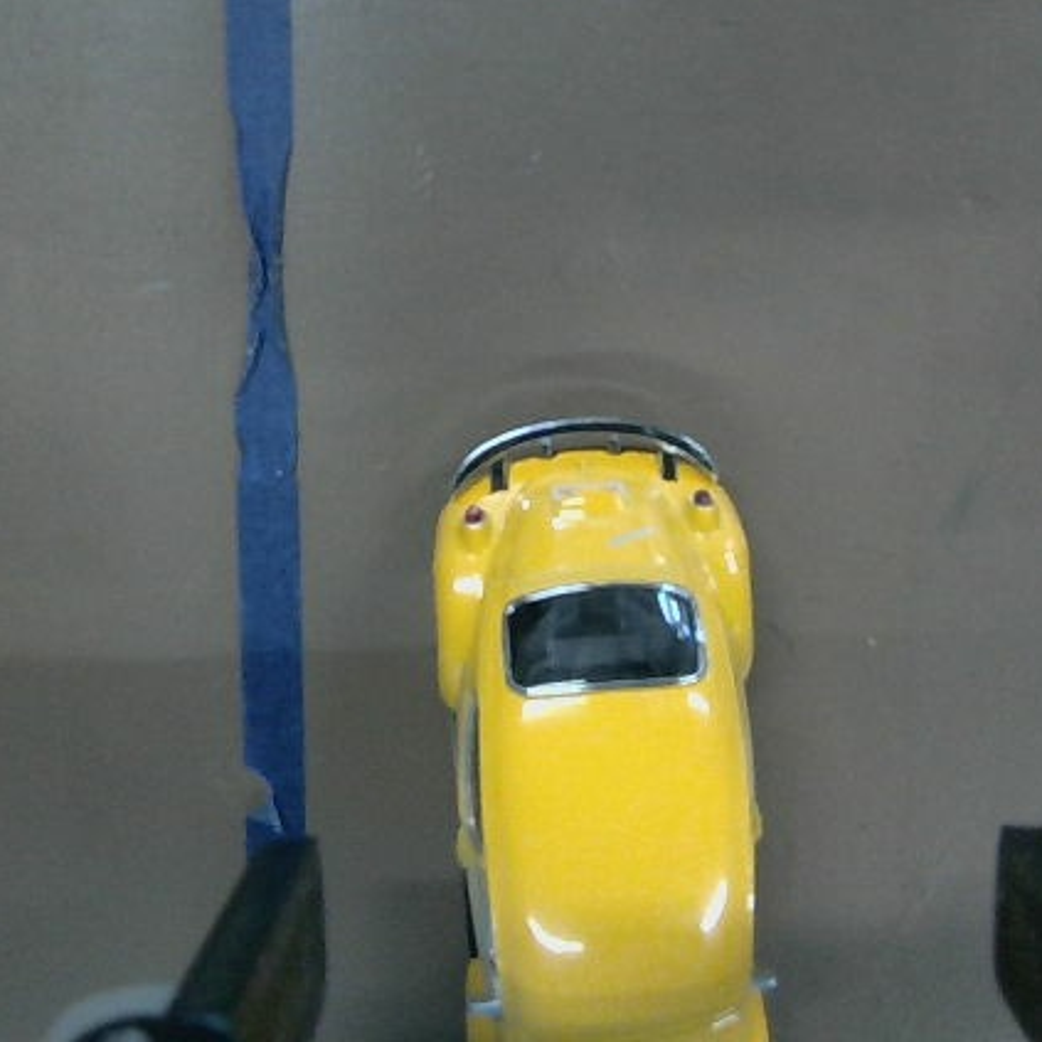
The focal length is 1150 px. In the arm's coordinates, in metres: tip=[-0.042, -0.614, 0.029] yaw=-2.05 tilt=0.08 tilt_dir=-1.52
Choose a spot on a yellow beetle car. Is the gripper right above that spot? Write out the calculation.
Yellow beetle car: pixel (607, 796)
Where the gripper would land: (650, 863)
Gap right in the image: about -0.006 m
Gap up in the image: about 0.014 m
Image right, in the arm's axes = (cos(yaw), sin(yaw)) = (cos(-2.05), sin(-2.05)) = (-0.461, -0.887)
Image up, in the arm's axes = (-sin(yaw), cos(yaw)) = (0.887, -0.461)
Move = gap right * image right + gap up * image up = -0.006 * (-0.461, -0.887) + 0.014 * (0.887, -0.461) = (0.015, -0.001) m
Goal = tip + move = (-0.042, -0.614) + (0.015, -0.001) = (-0.027, -0.615) m
Distance to move = sqrt(0.015^2 + (-0.001)^2) = 0.015 m
Lined up (within 0.02 m)? 0.015 < 0.02, so yes
